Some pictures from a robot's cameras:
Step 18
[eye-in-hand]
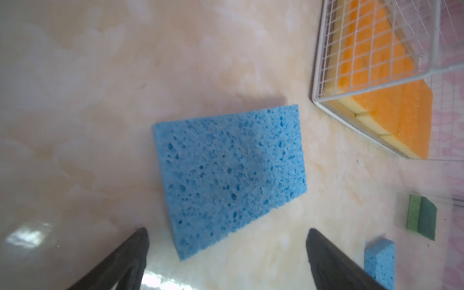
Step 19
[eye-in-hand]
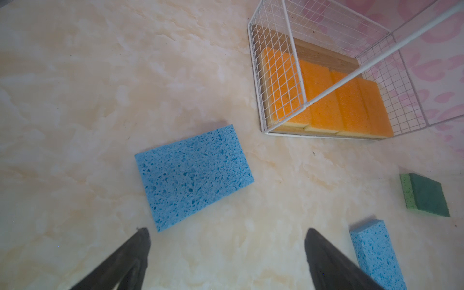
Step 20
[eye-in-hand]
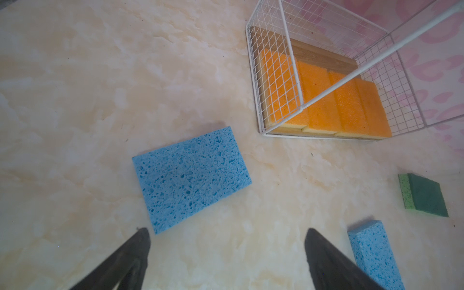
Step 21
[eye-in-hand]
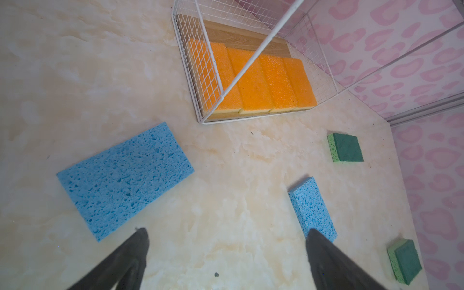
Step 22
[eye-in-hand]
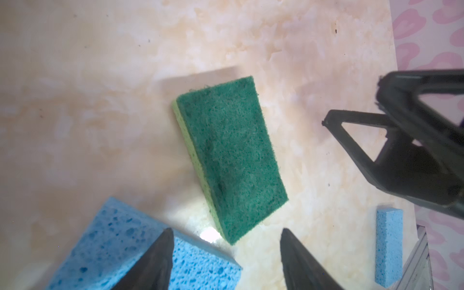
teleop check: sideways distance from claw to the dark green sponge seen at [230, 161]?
That's 0.5 centimeters right.
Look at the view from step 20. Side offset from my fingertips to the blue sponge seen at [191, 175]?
I'd say 3.7 centimeters left.
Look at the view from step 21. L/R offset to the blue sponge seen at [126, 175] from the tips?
Should be 11.2 centimeters left.
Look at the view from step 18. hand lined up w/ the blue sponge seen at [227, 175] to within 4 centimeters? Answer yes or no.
yes
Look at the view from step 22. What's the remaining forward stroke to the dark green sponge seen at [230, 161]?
Looks like 4.7 centimeters.
